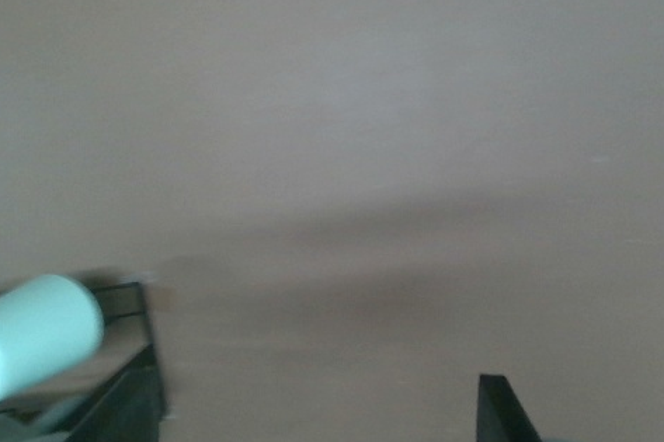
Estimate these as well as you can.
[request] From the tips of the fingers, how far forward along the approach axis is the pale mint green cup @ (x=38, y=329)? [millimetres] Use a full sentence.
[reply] Depth-wise, along the approach, the pale mint green cup @ (x=38, y=329) lies in front of the fingers by 211 mm.
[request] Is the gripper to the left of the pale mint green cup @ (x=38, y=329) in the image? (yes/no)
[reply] no
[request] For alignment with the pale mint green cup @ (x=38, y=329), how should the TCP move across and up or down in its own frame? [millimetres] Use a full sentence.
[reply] Move the gripper 213 mm to the left and 65 mm down.
